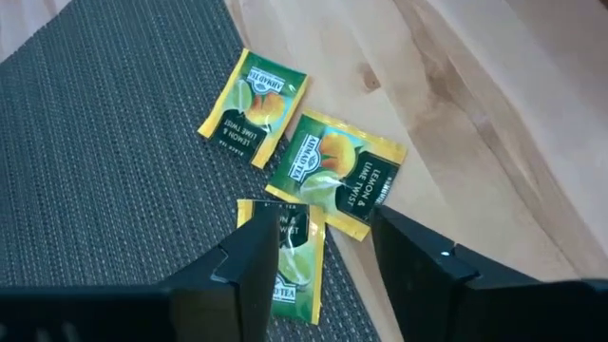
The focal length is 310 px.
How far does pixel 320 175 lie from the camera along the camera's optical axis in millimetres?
209

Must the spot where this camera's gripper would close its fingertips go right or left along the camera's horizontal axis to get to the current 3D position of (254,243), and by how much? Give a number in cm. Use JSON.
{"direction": "left", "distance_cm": 2.2}

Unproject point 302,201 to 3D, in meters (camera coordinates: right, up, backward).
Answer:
(0.000, -0.021, -0.211)

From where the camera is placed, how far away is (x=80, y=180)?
0.963 ft

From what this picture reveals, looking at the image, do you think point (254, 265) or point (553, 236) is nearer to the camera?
point (254, 265)

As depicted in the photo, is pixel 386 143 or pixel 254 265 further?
pixel 386 143

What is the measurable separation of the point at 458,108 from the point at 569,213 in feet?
0.266

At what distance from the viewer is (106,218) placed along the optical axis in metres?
0.275

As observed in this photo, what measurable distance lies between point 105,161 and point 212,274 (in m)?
0.280

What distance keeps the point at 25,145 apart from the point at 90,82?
4.29 inches

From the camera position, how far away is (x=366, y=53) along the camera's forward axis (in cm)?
21.5

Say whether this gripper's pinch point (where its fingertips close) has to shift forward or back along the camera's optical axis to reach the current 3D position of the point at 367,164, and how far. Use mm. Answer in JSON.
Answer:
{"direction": "forward", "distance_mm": 91}

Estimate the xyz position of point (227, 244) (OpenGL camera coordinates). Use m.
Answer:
(-0.018, -0.018, -0.074)

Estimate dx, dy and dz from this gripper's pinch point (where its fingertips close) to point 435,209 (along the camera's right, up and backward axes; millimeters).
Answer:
(70, -5, -77)

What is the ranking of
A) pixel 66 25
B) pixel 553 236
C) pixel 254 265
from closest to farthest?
pixel 254 265, pixel 553 236, pixel 66 25

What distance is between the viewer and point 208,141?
0.814ft

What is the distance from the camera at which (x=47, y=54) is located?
1.116 ft

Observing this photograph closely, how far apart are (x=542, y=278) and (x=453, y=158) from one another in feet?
0.258

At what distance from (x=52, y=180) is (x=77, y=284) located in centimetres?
11.0

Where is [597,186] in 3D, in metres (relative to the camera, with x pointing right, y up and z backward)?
(0.155, -0.009, -0.161)

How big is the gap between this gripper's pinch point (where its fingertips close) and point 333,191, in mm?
96

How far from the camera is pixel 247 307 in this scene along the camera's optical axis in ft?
0.211

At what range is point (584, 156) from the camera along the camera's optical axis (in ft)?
0.540

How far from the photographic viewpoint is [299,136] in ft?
0.713

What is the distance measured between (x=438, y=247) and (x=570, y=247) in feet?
0.464

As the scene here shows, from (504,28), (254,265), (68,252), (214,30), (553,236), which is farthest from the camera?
(68,252)

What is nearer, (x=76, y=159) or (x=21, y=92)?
(x=76, y=159)
